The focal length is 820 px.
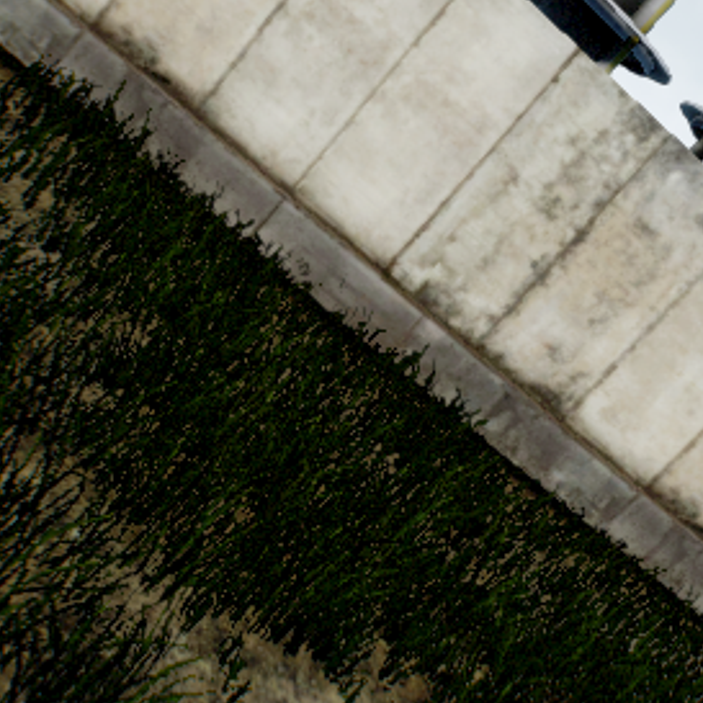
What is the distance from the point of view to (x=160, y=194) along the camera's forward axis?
7442 mm

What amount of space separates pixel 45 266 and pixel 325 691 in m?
3.15

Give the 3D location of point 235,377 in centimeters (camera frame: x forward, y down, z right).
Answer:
(591, 14, -74)

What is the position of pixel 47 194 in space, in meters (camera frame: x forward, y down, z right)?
(7.01, -1.31, -2.38)

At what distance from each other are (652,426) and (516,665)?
12.8 ft

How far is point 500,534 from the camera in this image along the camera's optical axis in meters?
7.21

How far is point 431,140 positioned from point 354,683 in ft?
16.2

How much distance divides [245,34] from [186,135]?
1142 millimetres

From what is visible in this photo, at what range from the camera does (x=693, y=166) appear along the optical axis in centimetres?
755

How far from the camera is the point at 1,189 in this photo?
21.7 feet

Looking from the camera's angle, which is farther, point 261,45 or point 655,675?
point 261,45

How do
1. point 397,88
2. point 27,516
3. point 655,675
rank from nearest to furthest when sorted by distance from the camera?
1. point 27,516
2. point 655,675
3. point 397,88

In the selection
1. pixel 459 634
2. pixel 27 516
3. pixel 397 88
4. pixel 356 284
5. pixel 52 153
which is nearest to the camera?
pixel 27 516

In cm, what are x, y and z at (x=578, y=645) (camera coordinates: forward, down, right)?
(621, 214, 171)

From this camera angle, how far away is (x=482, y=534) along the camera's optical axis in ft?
24.1

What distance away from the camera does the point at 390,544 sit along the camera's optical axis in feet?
17.5

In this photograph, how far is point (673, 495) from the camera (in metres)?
8.76

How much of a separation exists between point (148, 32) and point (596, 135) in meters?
4.43

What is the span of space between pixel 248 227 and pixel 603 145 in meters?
3.64

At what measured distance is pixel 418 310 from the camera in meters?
8.47

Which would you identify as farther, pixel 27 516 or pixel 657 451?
pixel 657 451

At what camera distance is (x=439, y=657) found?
5.45 metres
